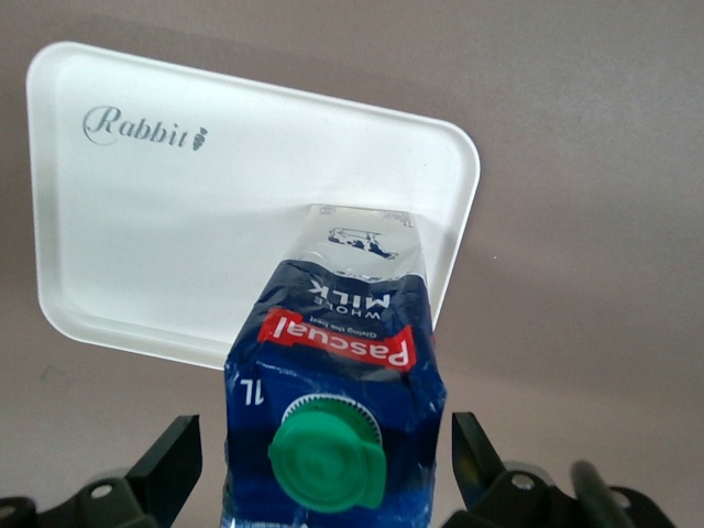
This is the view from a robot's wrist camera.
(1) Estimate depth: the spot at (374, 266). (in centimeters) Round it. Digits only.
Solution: 21
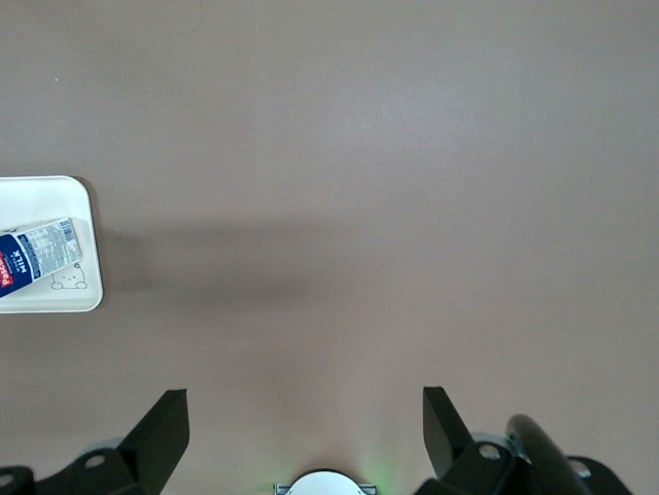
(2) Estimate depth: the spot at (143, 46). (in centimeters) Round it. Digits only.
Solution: 57
